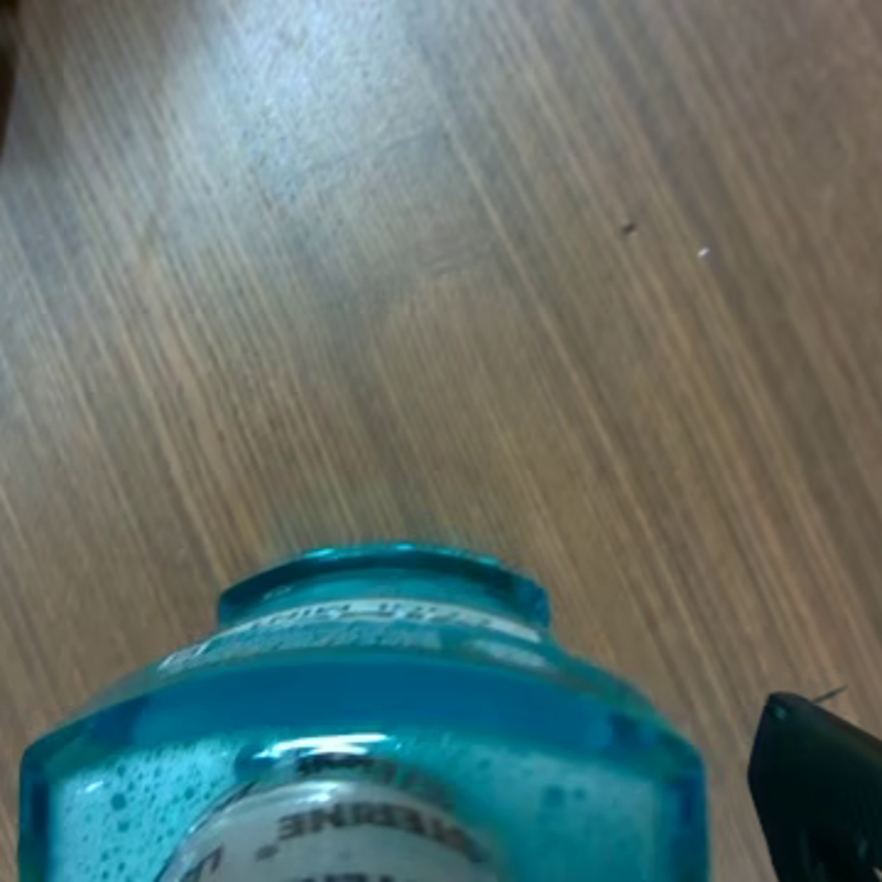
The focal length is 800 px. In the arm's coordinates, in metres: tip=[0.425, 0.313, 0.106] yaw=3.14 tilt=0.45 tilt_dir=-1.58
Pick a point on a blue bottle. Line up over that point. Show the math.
Blue bottle: pixel (373, 743)
Going straight down, the gripper lands at: (367, 731)
Gap right in the picture: about 0.001 m
Gap up in the picture: about 0.004 m
Picture right, in the arm's axes = (cos(yaw), sin(yaw)) = (cos(3.14), sin(3.14)) = (-1.000, 0.002)
Picture up, in the arm's axes = (-sin(yaw), cos(yaw)) = (-0.002, -1.000)
Move = gap right * picture right + gap up * picture up = 0.001 * (-1.000, 0.002) + 0.004 * (-0.002, -1.000) = (-0.001, -0.004) m
Target = tip + move = (0.425, 0.313) + (-0.001, -0.004) = (0.424, 0.309) m
Distance to move = sqrt((-0.001)^2 + (-0.004)^2) = 0.004 m
Lined up to begin with (within 0.02 m)? 0.004 < 0.02, so yes
